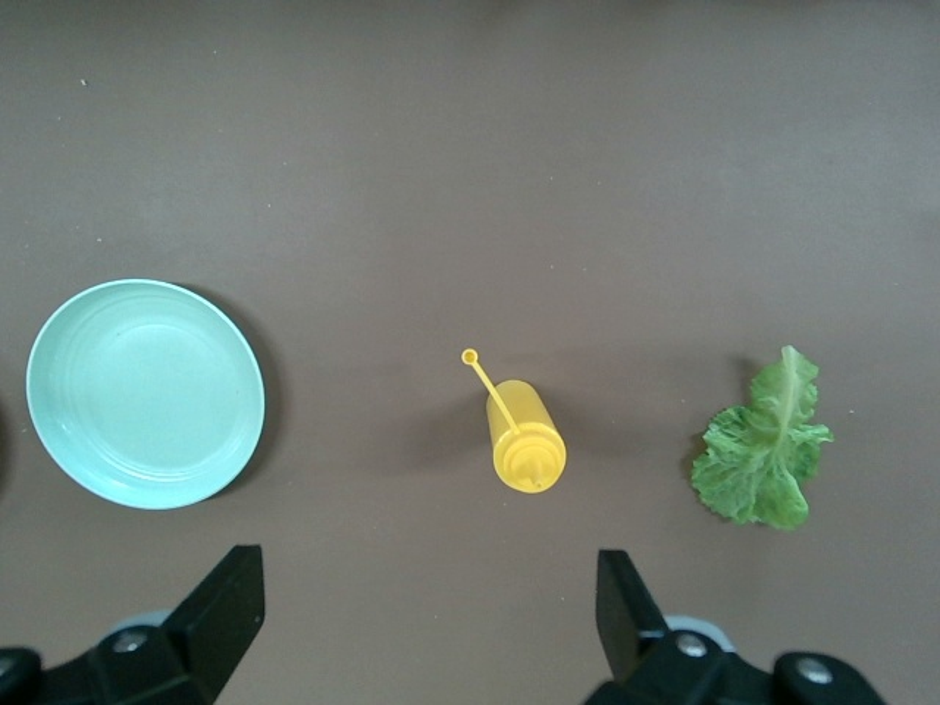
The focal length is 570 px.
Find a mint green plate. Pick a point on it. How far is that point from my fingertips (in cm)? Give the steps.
Where the fingertips would meet: at (436, 561), depth ≈ 16.4 cm
Mint green plate: at (144, 389), depth ≈ 49.5 cm
Forward = object depth - fingertip depth = 49.5 - 16.4 = 33.1 cm
Right of the fingertips ≈ -27.8 cm
Down from the fingertips ≈ -2.9 cm
Total distance = √(forward² + right² + down²) = √(33.1² + (-27.8)² + (-2.9)²) = 43.3 cm
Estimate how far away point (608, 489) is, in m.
0.520
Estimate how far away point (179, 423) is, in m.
0.500
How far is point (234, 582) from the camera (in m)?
0.131
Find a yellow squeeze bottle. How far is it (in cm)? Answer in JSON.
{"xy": [530, 454], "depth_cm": 35.6}
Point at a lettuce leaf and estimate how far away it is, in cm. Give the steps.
Location: (761, 454)
Opposite edges: (714, 418), (819, 452)
Size in pixels = √((819 - 714)² + (452 - 418)²) = 110 px
Real size ≈ 10.1 cm
Distance from the camera = focal length · real size / size in pixels = 570 · 10.1 / 110 = 52.3 cm
